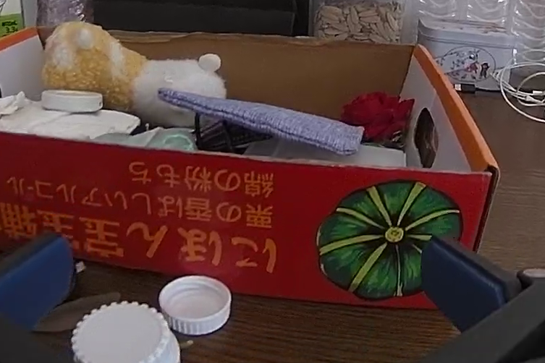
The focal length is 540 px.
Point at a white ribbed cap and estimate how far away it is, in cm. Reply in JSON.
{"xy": [196, 302], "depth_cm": 21.6}
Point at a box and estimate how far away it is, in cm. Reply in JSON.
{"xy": [309, 230], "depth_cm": 21.1}
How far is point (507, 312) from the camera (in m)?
0.07
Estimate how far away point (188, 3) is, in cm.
61.6
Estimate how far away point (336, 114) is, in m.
0.43
